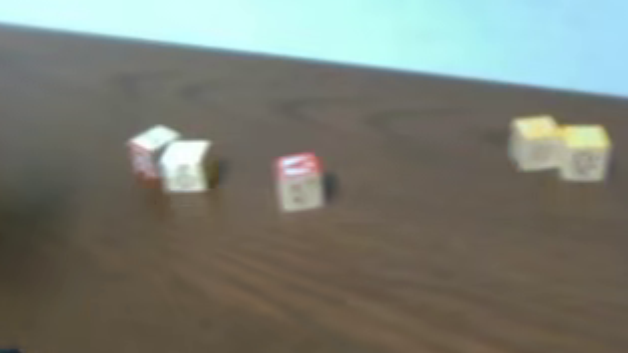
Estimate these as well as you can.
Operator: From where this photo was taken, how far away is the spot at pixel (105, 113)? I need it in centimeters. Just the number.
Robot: 63.2
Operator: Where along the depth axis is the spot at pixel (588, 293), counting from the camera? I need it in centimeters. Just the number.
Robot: 38.4
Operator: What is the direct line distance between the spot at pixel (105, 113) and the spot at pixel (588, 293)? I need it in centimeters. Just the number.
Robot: 46.0
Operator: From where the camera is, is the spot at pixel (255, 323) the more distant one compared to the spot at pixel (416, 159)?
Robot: no
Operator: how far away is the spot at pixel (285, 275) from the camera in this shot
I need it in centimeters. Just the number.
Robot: 42.3
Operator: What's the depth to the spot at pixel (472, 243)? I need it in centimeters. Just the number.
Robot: 43.0
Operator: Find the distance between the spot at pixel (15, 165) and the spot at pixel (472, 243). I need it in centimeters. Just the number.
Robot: 39.0
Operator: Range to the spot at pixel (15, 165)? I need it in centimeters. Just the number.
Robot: 56.7
